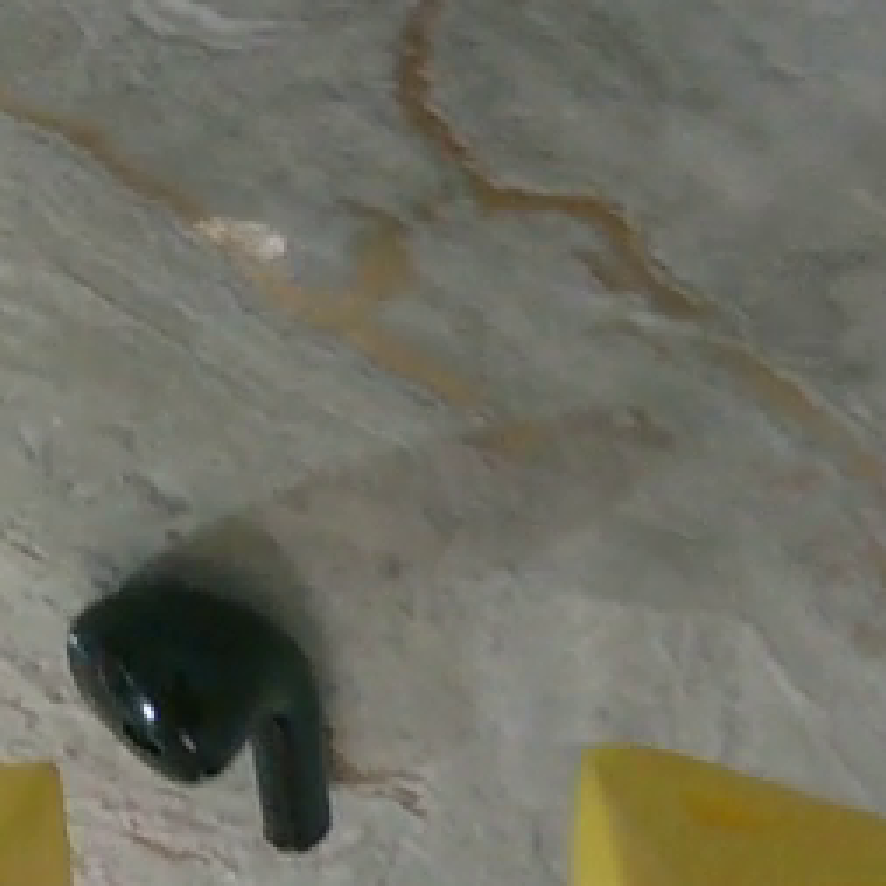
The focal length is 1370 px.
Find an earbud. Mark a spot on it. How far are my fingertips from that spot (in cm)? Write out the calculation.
Where the fingertips would meet: pixel (321, 820), depth ~ 9.3 cm
Earbud: pixel (180, 667), depth ~ 10.4 cm
Forward = object depth - fingertip depth = 10.4 - 9.3 = 1.1 cm
Right of the fingertips ~ -1.1 cm
Down from the fingertips ~ -0.8 cm
Total distance = sqrt(forward**2 + right**2 + down**2) = sqrt(1.1**2 + (-1.1)**2 + (-0.8)**2) = 1.7 cm
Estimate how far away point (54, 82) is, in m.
0.085
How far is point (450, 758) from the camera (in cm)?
12.0
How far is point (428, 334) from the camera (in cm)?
9.6
